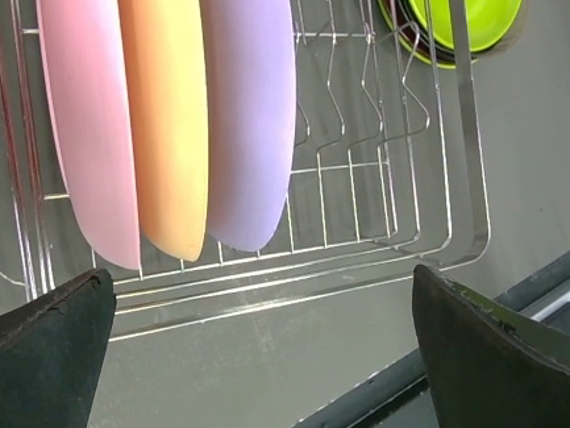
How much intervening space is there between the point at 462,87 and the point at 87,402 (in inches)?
13.58

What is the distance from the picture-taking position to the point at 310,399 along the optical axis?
0.44 meters

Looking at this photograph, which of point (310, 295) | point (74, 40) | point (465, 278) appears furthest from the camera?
point (465, 278)

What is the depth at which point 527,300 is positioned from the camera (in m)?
0.56

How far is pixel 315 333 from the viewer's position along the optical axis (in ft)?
1.45

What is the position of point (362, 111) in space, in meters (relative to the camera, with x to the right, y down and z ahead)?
(0.069, -0.092, 0.464)

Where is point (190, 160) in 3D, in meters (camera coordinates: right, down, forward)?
(-0.037, -0.021, 0.199)

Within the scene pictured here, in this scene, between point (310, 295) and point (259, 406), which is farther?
point (259, 406)

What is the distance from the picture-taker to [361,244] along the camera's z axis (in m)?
0.46

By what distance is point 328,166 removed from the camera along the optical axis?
43.9cm

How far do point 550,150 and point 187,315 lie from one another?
0.43 metres

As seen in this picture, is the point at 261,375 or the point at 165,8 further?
the point at 261,375

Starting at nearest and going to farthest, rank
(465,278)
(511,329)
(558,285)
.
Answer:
(511,329)
(465,278)
(558,285)

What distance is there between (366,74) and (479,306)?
15.23 inches

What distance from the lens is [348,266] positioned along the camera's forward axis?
0.45 metres

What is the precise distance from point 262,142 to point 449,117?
0.35 meters

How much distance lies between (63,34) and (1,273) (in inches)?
8.71

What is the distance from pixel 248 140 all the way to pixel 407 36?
318 mm

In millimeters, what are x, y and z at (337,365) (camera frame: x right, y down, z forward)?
(45, 132, 451)

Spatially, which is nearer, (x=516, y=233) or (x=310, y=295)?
(x=310, y=295)

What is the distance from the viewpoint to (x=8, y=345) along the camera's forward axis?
0.09m

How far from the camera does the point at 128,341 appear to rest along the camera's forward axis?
371 millimetres

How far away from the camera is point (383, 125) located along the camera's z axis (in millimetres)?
473
